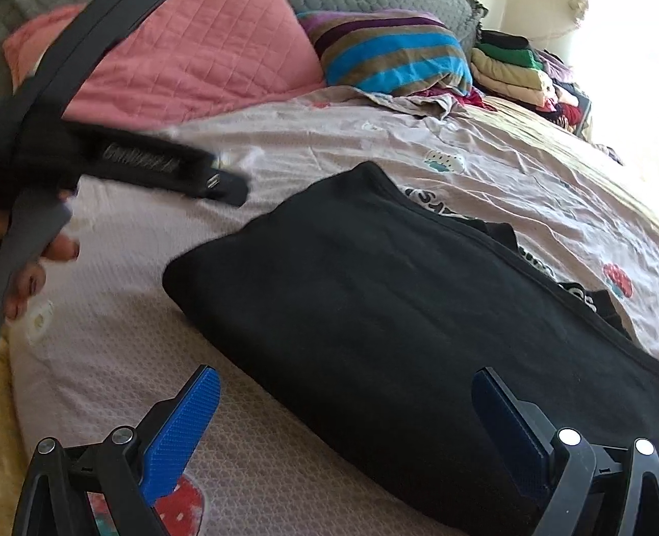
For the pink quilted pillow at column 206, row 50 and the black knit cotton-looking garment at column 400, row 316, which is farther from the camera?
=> The pink quilted pillow.
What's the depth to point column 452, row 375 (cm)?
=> 13.9 cm.
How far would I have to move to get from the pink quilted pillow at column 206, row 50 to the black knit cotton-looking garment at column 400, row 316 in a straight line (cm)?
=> 62.8 cm.
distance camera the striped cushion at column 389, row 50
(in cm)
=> 61.7 cm.
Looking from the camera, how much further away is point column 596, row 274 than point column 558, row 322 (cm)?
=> 8.1 cm.
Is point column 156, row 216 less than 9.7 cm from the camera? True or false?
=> False.
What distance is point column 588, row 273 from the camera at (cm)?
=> 26.1 cm.
